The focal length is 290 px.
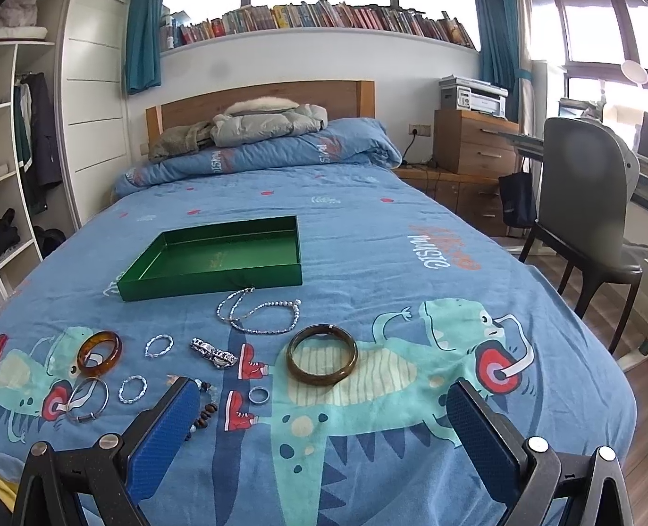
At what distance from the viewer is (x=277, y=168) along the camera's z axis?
54.40 inches

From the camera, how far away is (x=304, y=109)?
1472 mm

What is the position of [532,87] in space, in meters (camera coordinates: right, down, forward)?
(1.464, -1.318, 1.394)

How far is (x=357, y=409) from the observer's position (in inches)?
9.32

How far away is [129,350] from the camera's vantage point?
303 millimetres

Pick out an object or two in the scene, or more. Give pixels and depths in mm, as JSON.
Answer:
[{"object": "bed", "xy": [364, 468], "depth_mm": 190}, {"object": "green tray", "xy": [218, 280], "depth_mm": 396}]

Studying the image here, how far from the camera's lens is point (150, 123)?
64.12 inches

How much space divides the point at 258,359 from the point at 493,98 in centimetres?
211.8

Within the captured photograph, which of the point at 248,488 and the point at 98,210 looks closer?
the point at 248,488

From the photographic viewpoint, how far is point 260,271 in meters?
0.398

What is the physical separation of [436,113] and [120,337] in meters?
2.184

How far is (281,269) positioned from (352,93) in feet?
5.741

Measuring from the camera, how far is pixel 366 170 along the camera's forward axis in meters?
1.330

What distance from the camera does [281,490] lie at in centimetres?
17.4

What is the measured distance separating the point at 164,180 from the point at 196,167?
20.2 centimetres

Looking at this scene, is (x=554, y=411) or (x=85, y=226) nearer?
(x=554, y=411)

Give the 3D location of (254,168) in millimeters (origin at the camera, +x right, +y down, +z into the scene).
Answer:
(-346, -483, 1389)

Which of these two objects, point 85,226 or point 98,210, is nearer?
point 85,226
